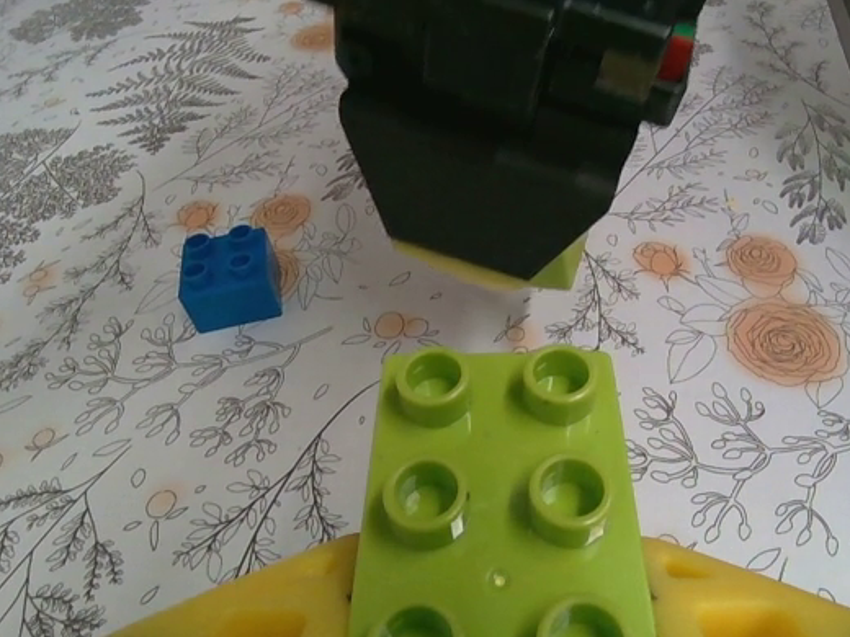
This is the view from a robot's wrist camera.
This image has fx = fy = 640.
With a left-right mirroring error, which side of the gripper would the blue brick at column 231, row 276 show up on in the camera image, left or right?
right
Would the green toy block at column 484, row 435 have a smaller row number than the blue brick at column 231, row 276 in an image array where row 0 is the top?
no
Where should a robot be, right or left of the blue brick at column 231, row 276, to pull it away from the side edge of the picture it's nearest?
right
